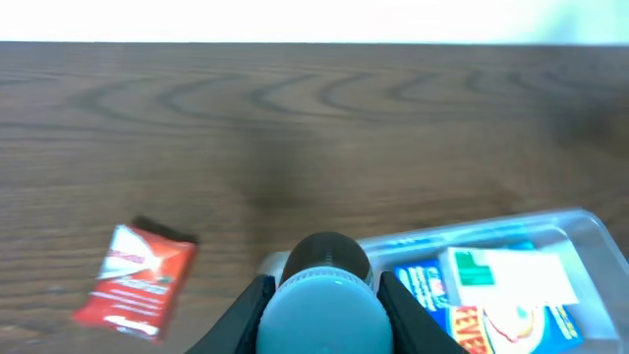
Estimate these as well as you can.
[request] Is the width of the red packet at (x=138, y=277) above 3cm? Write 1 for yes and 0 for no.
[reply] 1
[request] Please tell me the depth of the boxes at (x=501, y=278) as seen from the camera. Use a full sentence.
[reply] Seen from the camera, the boxes at (x=501, y=278) lies at a depth of 29.4cm.
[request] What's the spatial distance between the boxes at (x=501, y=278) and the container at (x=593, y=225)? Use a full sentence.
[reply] The real-world distance between the boxes at (x=501, y=278) and the container at (x=593, y=225) is approximately 9.6cm.
